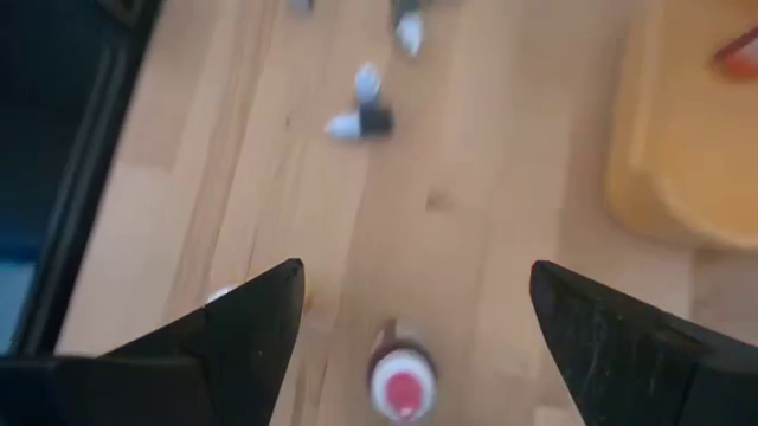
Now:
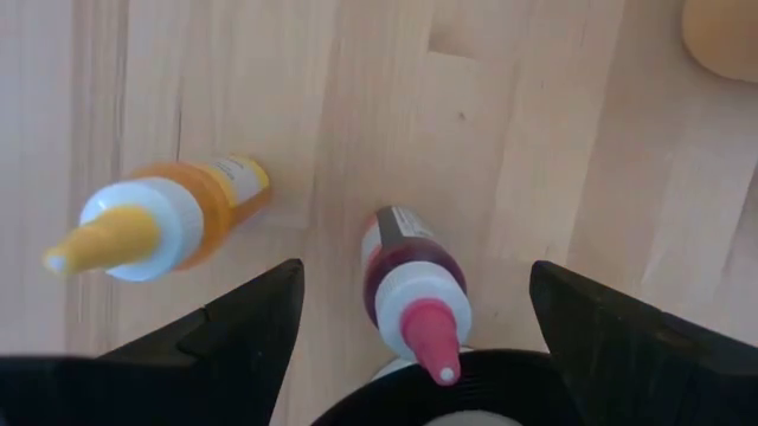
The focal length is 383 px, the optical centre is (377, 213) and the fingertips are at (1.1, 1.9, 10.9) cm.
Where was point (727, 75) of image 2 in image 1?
[642, 232]
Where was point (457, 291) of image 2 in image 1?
[430, 375]
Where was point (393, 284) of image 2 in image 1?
[385, 364]
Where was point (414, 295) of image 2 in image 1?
[396, 369]
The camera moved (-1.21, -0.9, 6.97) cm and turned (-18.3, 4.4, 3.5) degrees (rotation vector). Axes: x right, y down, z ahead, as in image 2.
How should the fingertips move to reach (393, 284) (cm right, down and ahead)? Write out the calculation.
Match in image 1: (385, 364)
Lens distortion: small
Corrected for the turn = (385, 364) rotated by (18.3, -4.4, -3.5) degrees = (361, 235)
Shift in y = 235 - 284 = -49 px
Pixels from centre = 235 - 213 = 22 px
Depth = (focal length × move down - pixels from centre × move ahead) / shift = (383 × (-0.9) - 22 × 6.97) / (-49) = (-344.7 - 153.34) / (-49) = -498.04 / (-49) = 10.2 cm
Right of the camera = (x - centre x) × depth / focal length = (393 - 377) × 10.2 / 383 = 0.4 cm
Down from the camera = (y - centre y) × depth / focal length = (284 - 213) × 10.2 / 383 = 1.9 cm
From the fingertips = (right, down, depth) - fingertips = (0.4, 1.9, 10.2) - (1.1, 1.9, 10.9) = (-0.7, 0.0, -0.7) cm
Would closing now pinch that exact spot? yes
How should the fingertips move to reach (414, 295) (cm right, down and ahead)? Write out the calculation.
Match in image 1: (396, 369)
Lens distortion: small
Corrected for the turn = (396, 369) rotated by (18.3, -4.4, -3.5) degrees = (371, 238)
Shift in y = 238 - 295 = -57 px
Pixels from centre = 238 - 213 = 25 px
Depth = (focal length × move down - pixels from centre × move ahead) / shift = (383 × (-0.9) - 25 × 6.97) / (-57) = (-344.7 - 174.25) / (-57) = -518.95 / (-57) = 9.1 cm
Right of the camera = (x - centre x) × depth / focal length = (414 - 377) × 9.1 / 383 = 0.9 cm
Down from the camera = (y - centre y) × depth / focal length = (295 - 213) × 9.1 / 383 = 1.9 cm
From the fingertips = (right, down, depth) - fingertips = (0.9, 1.9, 9.1) - (1.1, 1.9, 10.9) = (-0.2, 0.0, -1.8) cm
Would closing now pinch that exact spot? yes
